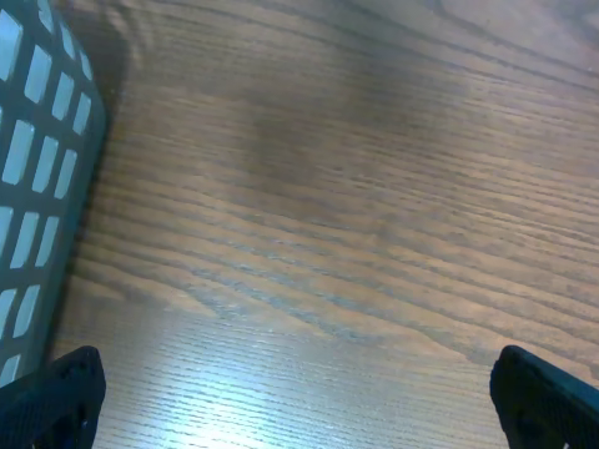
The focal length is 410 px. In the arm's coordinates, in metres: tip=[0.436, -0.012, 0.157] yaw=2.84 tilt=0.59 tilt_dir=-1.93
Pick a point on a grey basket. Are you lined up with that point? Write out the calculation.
Grey basket: pixel (0, 110)
Going straight down, the gripper lands at: (285, 312)
Error right in the picture ≈ -0.108 m
Error up in the picture ≈ 0.083 m
Picture right, in the arm's axes = (cos(yaw), sin(yaw)) = (cos(2.84), sin(2.84)) = (-0.955, 0.297)
Picture up, in the arm's axes = (-sin(yaw), cos(yaw)) = (-0.297, -0.955)
Move = error right × picture right + error up × picture up = -0.108 × (-0.955, 0.297) + 0.083 × (-0.297, -0.955) = (0.078, -0.111) m
Goal = tip + move = (0.436, -0.012) + (0.078, -0.111) = (0.514, -0.123) m
Length of the move = √(0.078² + (-0.111)²) = 0.136 m
Lined up (within 0.02 m)? 0.136 ≥ 0.02, so no
